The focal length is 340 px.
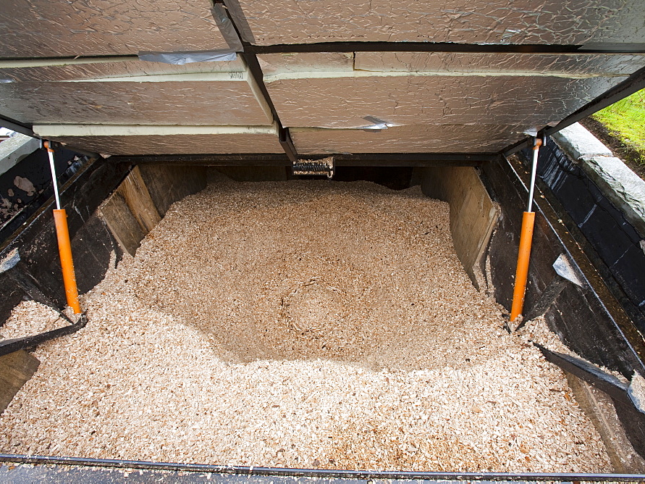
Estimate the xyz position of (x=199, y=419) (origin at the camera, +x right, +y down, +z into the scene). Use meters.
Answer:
(-0.55, 0.79, 1.53)

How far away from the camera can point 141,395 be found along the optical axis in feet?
5.47

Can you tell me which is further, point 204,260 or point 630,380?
point 204,260

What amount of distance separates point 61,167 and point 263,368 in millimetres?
1905

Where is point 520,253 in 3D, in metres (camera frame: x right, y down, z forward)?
(1.10, 0.07, 1.85)

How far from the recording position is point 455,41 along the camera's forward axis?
106cm

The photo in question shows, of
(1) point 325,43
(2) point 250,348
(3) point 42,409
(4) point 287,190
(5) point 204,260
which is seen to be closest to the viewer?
(1) point 325,43

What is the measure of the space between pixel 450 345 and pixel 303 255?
1329mm

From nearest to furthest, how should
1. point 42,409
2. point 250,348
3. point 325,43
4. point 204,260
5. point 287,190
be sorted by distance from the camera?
1. point 325,43
2. point 42,409
3. point 250,348
4. point 204,260
5. point 287,190

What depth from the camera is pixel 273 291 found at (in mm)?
2573

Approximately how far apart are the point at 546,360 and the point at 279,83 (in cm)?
180

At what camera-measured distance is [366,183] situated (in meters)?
3.58

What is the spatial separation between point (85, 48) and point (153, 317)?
1478 mm

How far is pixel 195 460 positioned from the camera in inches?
53.4

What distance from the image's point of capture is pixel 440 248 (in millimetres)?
2691

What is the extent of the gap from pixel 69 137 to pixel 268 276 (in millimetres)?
1493

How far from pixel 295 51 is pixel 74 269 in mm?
1923

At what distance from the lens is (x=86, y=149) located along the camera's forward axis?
221 centimetres

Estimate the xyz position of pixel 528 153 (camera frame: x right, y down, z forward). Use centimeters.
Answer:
(131, -56, 212)

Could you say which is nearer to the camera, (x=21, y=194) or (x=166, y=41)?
(x=166, y=41)

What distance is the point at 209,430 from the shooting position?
1470 mm

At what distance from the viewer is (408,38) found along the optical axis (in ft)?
3.45
